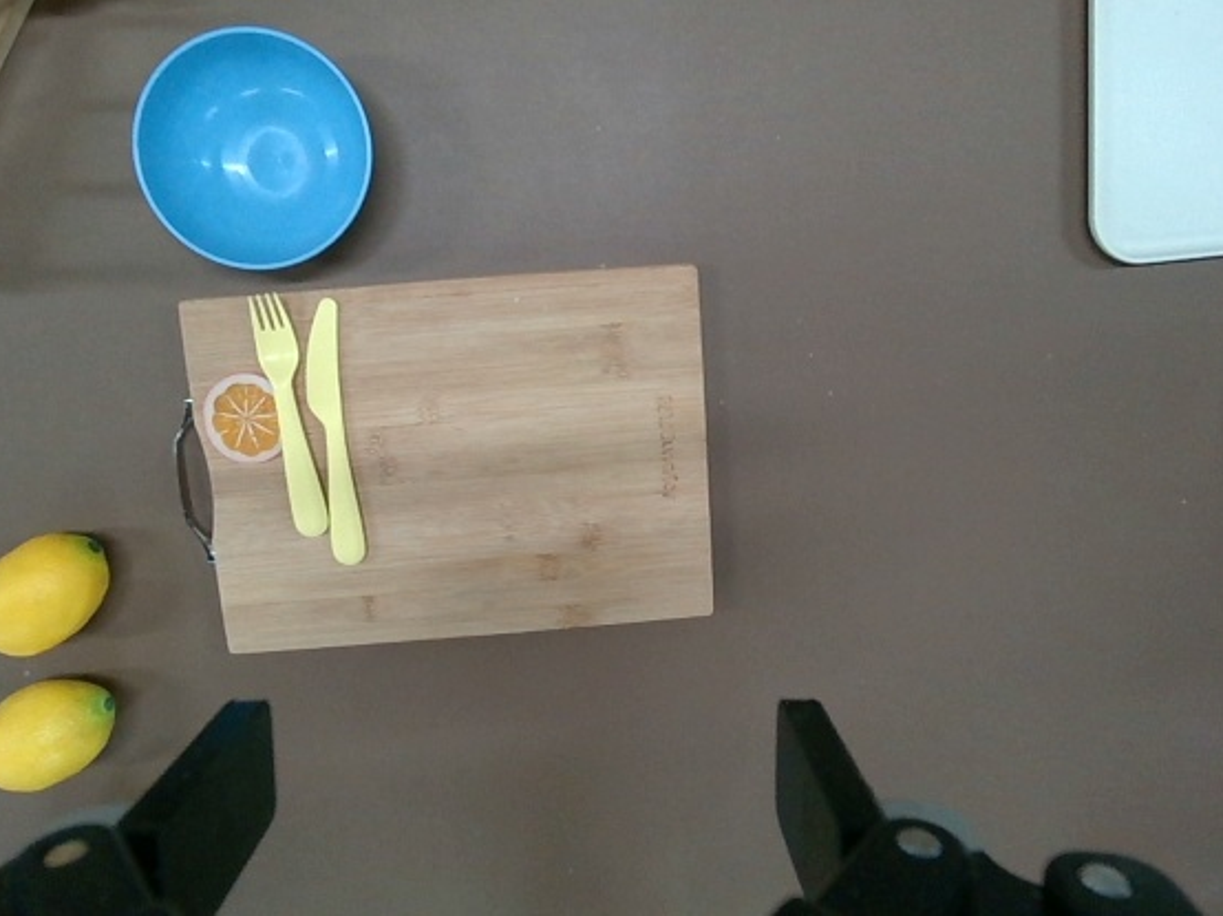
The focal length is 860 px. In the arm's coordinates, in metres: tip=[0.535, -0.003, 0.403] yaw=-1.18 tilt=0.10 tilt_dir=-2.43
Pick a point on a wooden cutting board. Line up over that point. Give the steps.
Wooden cutting board: pixel (526, 409)
Going straight down, the gripper lands at: (545, 381)
Error right in the picture ≈ -0.012 m
Error up in the picture ≈ -0.018 m
Picture right, in the arm's axes = (cos(yaw), sin(yaw)) = (cos(-1.18), sin(-1.18)) = (0.381, -0.925)
Picture up, in the arm's axes = (-sin(yaw), cos(yaw)) = (0.925, 0.381)
Move = error right * picture right + error up * picture up = -0.012 * (0.381, -0.925) + (-0.018) * (0.925, 0.381) = (-0.021, 0.004) m
New position = tip + move = (0.535, -0.003) + (-0.021, 0.004) = (0.514, 0.001) m
Distance to move = sqrt((-0.021)^2 + 0.004^2) = 0.021 m
Lined up before the move (within 0.02 m)? 0.021 >= 0.02, so no
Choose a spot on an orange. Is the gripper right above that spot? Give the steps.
Orange: pixel (237, 413)
Going straight down, the gripper lands at: (545, 381)
Error right in the picture ≈ -0.195 m
Error up in the picture ≈ -0.015 m
Picture right, in the arm's axes = (cos(yaw), sin(yaw)) = (cos(-1.18), sin(-1.18)) = (0.381, -0.925)
Picture up, in the arm's axes = (-sin(yaw), cos(yaw)) = (0.925, 0.381)
Move = error right * picture right + error up * picture up = -0.195 * (0.381, -0.925) + (-0.015) * (0.925, 0.381) = (-0.088, 0.175) m
New position = tip + move = (0.535, -0.003) + (-0.088, 0.175) = (0.447, 0.172) m
Distance to move = sqrt((-0.088)^2 + 0.175^2) = 0.196 m
Lined up (within 0.02 m)? 0.196 >= 0.02, so no
